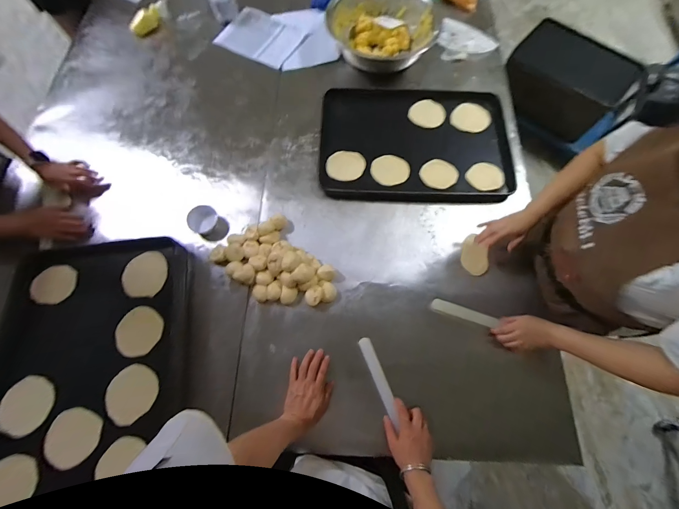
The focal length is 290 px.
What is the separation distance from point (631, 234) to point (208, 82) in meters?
1.219

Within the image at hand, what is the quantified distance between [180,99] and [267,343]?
85.0cm

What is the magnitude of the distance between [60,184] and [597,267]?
1.285m

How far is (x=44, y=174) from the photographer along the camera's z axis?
2.605 ft

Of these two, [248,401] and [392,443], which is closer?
[392,443]

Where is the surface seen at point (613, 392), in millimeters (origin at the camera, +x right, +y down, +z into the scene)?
(1239, 623, 1322)

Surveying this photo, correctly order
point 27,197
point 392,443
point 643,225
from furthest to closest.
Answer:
1. point 27,197
2. point 392,443
3. point 643,225

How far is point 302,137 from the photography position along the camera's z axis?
0.919m

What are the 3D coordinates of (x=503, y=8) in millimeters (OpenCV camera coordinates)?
(1044, -1567, 1861)

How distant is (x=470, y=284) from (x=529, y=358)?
0.219m

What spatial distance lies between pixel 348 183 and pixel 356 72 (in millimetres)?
434

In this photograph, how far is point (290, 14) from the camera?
43.93 inches

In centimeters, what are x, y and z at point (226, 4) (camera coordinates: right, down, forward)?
(-41.1, -91.4, 106.7)

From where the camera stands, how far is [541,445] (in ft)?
2.235

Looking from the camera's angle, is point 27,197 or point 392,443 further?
point 27,197

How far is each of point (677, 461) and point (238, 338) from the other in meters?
1.892

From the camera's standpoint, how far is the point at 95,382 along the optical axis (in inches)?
24.44

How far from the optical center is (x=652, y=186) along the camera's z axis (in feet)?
1.528

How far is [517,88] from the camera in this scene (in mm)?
1638

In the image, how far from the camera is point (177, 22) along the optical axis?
1107 millimetres

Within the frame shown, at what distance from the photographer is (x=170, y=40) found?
108.4cm

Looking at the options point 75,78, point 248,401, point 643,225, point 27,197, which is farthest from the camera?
point 75,78

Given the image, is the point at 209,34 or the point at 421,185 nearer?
the point at 421,185
